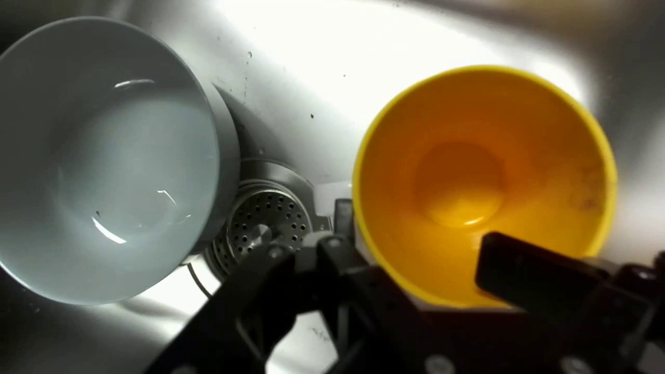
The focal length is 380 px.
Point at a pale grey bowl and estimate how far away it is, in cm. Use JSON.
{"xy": [121, 154], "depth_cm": 30.5}
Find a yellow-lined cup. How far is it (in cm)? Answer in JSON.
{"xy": [483, 160], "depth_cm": 23.1}
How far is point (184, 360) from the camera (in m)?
0.08
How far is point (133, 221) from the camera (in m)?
0.30
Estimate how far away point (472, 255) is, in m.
0.21
